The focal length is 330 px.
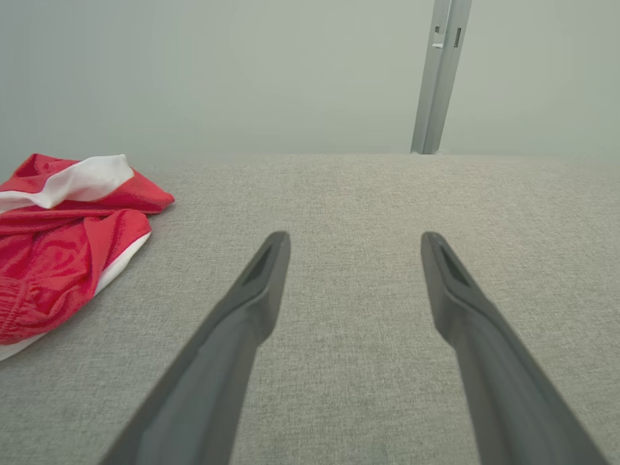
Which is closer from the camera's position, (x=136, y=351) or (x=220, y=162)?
(x=136, y=351)

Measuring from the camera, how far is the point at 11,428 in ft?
0.56

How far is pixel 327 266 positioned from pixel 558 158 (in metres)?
0.42

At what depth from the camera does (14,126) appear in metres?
0.67

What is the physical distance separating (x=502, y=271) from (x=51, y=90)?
0.80 metres

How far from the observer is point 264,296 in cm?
8.2

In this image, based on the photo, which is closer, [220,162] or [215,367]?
[215,367]

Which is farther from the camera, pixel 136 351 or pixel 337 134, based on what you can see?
pixel 337 134

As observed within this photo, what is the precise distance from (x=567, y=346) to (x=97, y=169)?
354 millimetres

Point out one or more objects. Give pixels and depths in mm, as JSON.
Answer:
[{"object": "crumpled garment", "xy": [48, 253], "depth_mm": 259}]

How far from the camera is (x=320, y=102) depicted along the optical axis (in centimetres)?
67.8

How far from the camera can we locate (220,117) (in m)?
0.69

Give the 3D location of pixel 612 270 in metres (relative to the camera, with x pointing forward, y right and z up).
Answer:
(0.235, 0.240, -0.031)

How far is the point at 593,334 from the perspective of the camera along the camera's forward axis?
19.3 cm

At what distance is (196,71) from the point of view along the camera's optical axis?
636 millimetres

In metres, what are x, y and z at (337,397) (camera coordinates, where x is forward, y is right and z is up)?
(0.176, 0.015, -0.087)

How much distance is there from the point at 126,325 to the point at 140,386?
0.05m

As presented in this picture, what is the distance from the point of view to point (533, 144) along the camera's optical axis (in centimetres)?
75.2
